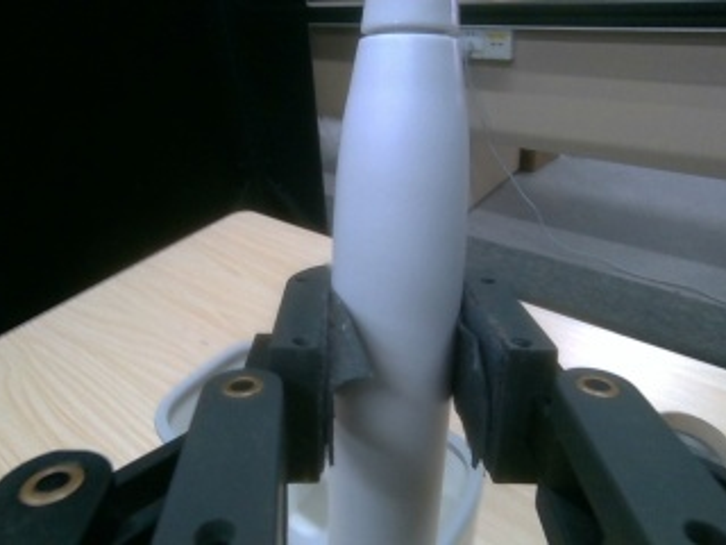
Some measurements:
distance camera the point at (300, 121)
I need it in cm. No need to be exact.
The camera is 126 cm from the point at (300, 121).
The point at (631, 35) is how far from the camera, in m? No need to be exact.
The point at (631, 35) sits about 1.17 m away.
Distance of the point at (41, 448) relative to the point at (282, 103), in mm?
The distance is about 1028 mm.
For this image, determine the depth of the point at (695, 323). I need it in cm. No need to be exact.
Estimated at 124 cm.
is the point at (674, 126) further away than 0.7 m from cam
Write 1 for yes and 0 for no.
1
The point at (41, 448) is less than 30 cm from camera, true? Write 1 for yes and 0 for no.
0
